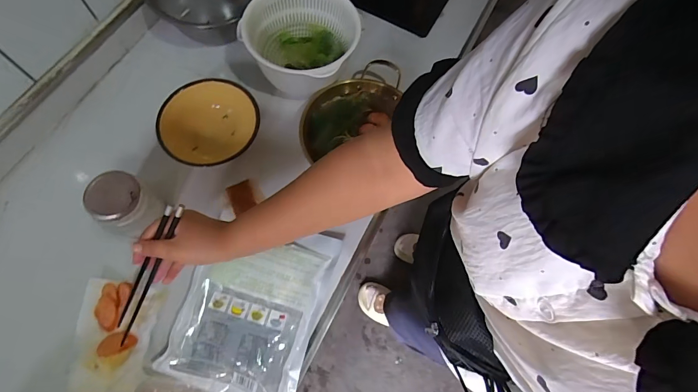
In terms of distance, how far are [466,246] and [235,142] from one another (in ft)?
1.411

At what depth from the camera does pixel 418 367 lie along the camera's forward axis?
1.441 meters

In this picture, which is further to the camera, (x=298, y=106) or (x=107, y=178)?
(x=298, y=106)

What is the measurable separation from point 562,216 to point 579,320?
0.302ft

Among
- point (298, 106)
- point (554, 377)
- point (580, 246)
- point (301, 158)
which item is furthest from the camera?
point (298, 106)

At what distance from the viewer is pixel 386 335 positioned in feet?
4.822

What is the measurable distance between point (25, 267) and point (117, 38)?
18.06 inches

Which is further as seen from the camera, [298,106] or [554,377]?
[298,106]

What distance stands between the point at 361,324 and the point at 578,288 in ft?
4.223

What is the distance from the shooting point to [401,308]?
91.5 centimetres

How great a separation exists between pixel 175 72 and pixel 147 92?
0.240 ft

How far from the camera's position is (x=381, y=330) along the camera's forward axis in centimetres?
147.4

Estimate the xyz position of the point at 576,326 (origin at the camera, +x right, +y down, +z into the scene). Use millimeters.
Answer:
(168, 97, 272)

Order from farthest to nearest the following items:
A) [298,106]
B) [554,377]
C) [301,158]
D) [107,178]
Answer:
[298,106], [301,158], [107,178], [554,377]

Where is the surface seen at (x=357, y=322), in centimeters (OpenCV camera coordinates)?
(2.9, 51.8, 146.4)

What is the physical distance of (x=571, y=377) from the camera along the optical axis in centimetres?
27.8

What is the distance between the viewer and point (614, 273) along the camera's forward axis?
0.223 m

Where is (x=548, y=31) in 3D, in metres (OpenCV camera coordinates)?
(0.116, -0.097, 0.211)

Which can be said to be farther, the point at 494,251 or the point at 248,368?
the point at 248,368

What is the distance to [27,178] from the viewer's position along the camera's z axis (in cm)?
60.2

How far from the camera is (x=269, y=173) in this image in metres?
0.627

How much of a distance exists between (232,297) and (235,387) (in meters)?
0.122

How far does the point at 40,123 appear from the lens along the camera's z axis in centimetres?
61.5
